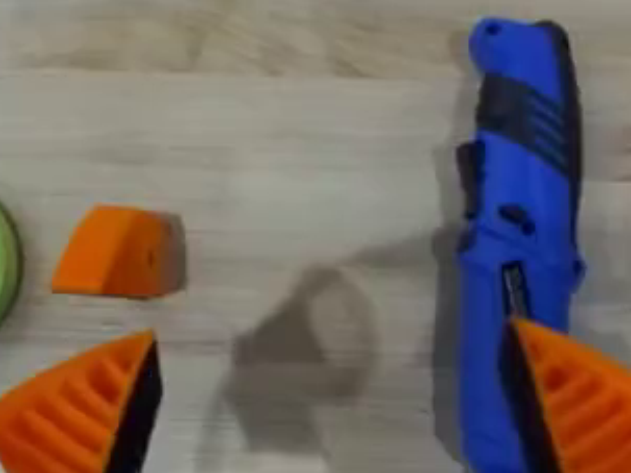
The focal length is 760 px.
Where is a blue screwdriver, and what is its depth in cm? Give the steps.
Location: (521, 265)
Edges: (462, 276), (582, 275)
Apparent size = √((582 - 462)² + (276 - 275)²) = 120 px
Physical size ≈ 5.4 cm
Depth = focal length · physical size / apparent size = 760 · 5.4 / 120 = 34.2 cm
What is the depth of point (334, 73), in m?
0.371
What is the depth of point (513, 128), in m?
0.332
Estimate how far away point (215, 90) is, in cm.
37.3
